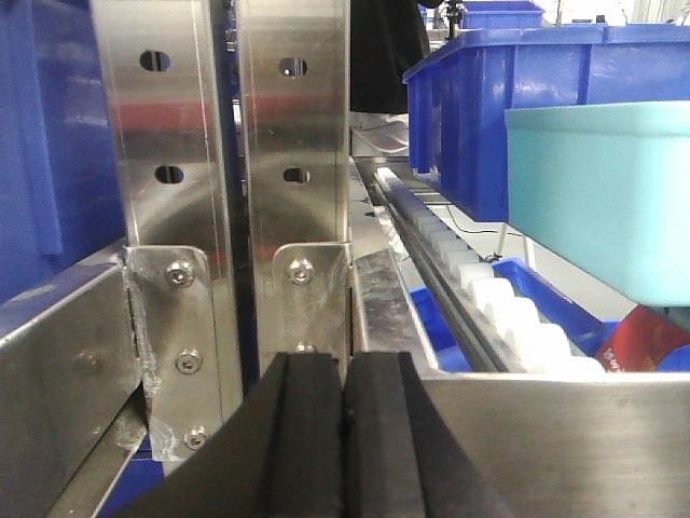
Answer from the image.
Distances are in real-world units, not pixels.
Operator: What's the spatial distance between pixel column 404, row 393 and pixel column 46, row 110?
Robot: Around 265 millimetres, point to point.
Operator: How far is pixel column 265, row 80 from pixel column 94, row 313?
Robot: ~135 millimetres
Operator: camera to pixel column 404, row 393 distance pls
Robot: That's 93 millimetres.
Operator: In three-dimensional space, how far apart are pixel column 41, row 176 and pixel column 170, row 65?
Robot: My estimate is 114 millimetres.
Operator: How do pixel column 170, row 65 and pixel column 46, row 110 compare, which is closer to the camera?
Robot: Pixel column 170, row 65, it seems.
